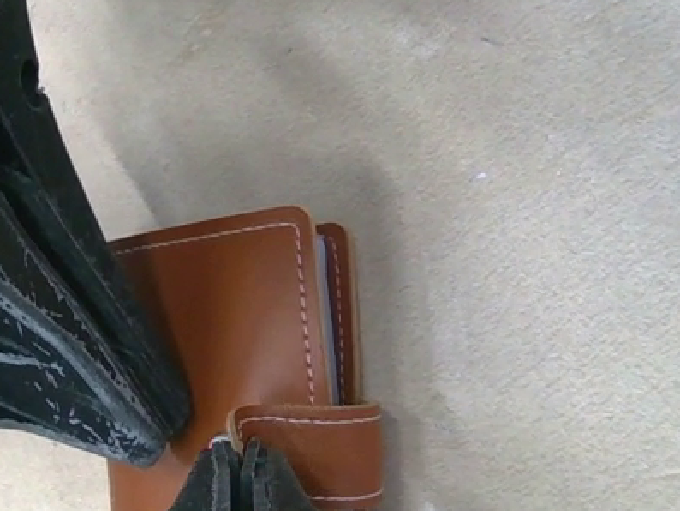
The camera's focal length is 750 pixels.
Operator: Report the depth value at the surface at (187, 71). Round it. Write numbers in words.
Robot: twenty-one centimetres
Operator: depth from camera for the surface at (346, 285)
Round it. Write numbers in words.
Robot: eighteen centimetres
Operator: Measure the surface at (187, 71) to the surface at (346, 285), straight line. Round it. Write numbers in words.
Robot: eight centimetres
Operator: Determine whether the surface at (600, 431) is positioned at a distance of less than 30 centimetres from the camera. True or false?
Robot: true
Operator: What distance separates the surface at (317, 393) from the camera? Round it. Write numbers in words.
Robot: fifteen centimetres
Operator: Distance of the surface at (600, 431) relative to the surface at (441, 100)? Round it. Write numbers in words.
Robot: eight centimetres
Operator: Between the surface at (679, 400) and the surface at (441, 100), what's closest to the camera?
Robot: the surface at (679, 400)
